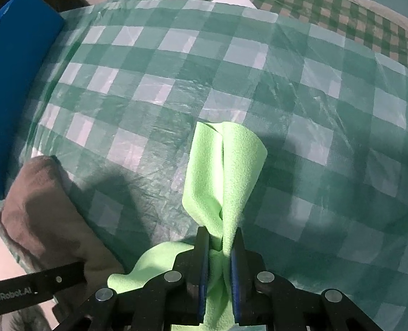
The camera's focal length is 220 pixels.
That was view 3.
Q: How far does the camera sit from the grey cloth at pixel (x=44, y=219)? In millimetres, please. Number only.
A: 164
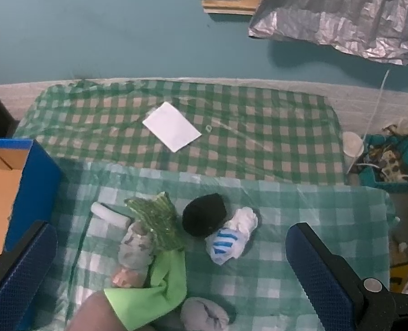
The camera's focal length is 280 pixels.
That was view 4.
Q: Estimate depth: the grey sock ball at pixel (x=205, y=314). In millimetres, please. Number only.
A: 321
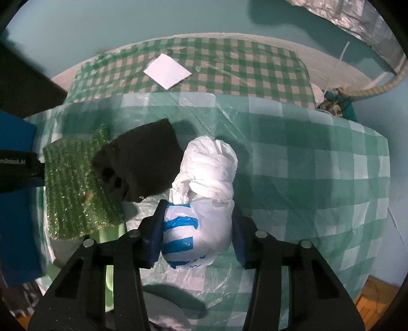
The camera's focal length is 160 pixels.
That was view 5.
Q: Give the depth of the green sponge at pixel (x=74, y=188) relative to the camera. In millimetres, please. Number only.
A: 101
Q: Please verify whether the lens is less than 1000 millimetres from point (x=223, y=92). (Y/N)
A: Y.
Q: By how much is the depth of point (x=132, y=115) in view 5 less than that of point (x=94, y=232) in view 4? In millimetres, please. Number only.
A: 274
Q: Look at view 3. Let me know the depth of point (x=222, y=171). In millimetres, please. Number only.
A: 110
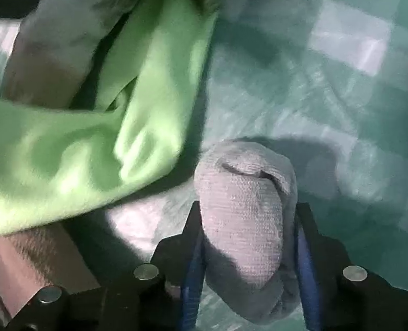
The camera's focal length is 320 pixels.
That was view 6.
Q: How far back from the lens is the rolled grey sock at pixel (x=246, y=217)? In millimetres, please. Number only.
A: 96
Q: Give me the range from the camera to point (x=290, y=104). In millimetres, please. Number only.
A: 136
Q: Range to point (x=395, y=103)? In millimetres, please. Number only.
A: 123
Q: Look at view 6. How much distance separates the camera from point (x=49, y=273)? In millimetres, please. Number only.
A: 127
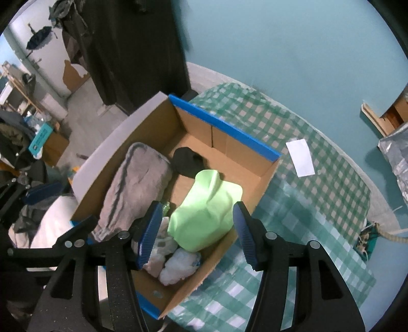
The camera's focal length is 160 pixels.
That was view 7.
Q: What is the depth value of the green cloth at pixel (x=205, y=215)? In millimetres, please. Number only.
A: 259
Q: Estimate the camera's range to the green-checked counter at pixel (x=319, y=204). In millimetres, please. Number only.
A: 556
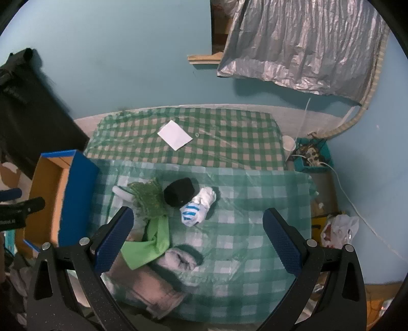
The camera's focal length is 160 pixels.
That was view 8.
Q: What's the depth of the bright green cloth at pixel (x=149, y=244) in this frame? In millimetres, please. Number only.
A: 292
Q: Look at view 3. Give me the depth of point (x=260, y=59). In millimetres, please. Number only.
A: 171
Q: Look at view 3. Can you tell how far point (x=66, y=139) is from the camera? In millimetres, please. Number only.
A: 209
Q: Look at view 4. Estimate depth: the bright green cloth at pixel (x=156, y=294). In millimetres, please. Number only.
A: 354
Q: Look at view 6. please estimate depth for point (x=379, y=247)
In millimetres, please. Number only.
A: 128
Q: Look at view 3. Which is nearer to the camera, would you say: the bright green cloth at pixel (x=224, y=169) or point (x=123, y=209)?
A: bright green cloth at pixel (x=224, y=169)
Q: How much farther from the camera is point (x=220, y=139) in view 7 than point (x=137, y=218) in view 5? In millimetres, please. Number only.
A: 161
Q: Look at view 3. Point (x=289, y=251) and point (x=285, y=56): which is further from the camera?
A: point (x=285, y=56)
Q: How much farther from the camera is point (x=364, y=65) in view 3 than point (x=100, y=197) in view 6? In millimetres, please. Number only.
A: 24
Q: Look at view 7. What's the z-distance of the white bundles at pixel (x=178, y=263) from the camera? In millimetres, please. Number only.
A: 228
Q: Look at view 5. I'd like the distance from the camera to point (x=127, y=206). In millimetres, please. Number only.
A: 134
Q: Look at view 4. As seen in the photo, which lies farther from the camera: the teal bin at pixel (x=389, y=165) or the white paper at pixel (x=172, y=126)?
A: teal bin
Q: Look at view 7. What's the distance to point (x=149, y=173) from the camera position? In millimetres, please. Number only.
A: 276
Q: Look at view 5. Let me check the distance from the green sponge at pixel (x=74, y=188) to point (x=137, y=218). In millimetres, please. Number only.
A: 64
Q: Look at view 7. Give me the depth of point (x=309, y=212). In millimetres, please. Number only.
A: 267
